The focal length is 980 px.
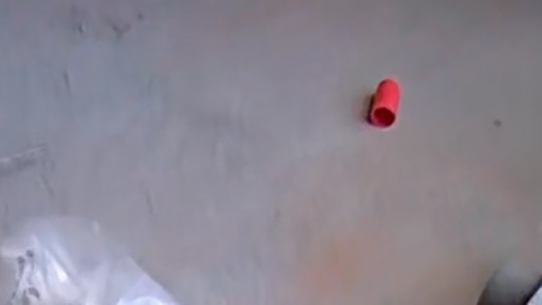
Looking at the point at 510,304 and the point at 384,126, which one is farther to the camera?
the point at 384,126

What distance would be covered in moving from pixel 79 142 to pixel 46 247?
16.3 centimetres

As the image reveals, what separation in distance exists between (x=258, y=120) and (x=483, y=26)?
0.922ft

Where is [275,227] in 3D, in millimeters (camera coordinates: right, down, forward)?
(3, 54, 712)

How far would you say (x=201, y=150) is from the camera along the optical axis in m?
0.758

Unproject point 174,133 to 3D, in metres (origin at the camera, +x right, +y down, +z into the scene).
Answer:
(-0.075, -0.015, 0.763)

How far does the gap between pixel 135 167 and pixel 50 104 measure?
0.088 metres

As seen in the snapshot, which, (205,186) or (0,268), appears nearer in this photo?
(0,268)

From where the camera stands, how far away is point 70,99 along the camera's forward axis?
30.08 inches

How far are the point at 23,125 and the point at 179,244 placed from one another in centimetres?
16.7

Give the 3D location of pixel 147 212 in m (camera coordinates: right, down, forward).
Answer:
(-0.090, 0.044, 0.713)

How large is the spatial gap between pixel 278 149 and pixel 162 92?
0.347ft

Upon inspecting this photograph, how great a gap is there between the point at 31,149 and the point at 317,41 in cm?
31.9

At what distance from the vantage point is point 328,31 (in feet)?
3.086

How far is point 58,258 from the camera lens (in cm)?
59.3

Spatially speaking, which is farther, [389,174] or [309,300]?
[389,174]

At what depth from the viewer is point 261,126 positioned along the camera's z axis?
788 millimetres

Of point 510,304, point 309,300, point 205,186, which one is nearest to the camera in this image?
point 510,304

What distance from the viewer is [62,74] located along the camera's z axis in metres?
0.783

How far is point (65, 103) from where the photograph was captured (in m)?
0.765

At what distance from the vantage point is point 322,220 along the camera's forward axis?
0.724 meters

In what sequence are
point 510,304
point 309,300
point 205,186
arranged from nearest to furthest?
1. point 510,304
2. point 309,300
3. point 205,186

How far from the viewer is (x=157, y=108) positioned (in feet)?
2.548
